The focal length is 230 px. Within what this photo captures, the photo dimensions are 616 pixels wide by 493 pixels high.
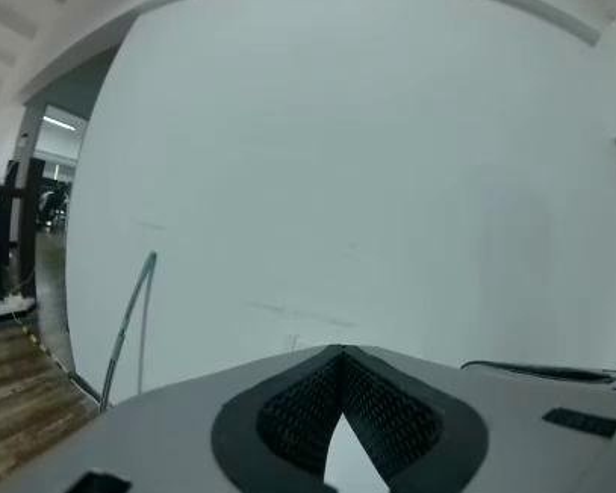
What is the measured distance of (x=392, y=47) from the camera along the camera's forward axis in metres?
0.51

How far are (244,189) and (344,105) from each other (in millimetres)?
356

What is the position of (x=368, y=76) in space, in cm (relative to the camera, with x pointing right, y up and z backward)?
(15.7, 47.4, -52.7)

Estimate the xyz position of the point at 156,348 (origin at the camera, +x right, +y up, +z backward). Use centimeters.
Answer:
(-53.9, -36.0, -71.5)

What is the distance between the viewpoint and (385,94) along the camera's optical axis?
0.52 metres

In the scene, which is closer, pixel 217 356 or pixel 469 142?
pixel 469 142

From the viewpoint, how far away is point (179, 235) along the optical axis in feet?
2.20

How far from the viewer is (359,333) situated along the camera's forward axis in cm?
55.0

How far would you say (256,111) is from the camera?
60.3 cm

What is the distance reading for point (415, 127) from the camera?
50.5cm

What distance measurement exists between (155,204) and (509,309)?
109.9cm

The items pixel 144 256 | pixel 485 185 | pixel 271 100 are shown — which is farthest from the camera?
pixel 144 256

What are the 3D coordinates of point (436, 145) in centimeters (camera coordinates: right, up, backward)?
(32.3, 25.8, -49.5)

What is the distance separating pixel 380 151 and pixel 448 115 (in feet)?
0.72

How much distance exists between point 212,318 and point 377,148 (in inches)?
25.89

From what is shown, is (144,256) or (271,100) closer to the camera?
(271,100)

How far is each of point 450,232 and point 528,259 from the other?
0.25 m

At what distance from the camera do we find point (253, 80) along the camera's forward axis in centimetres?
60.5

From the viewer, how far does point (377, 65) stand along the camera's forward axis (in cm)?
51.9

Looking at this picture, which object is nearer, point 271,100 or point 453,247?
point 453,247

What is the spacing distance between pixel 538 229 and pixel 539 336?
30.9 cm

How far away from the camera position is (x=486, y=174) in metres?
0.47

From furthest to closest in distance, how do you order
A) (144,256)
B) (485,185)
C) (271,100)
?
(144,256) → (271,100) → (485,185)
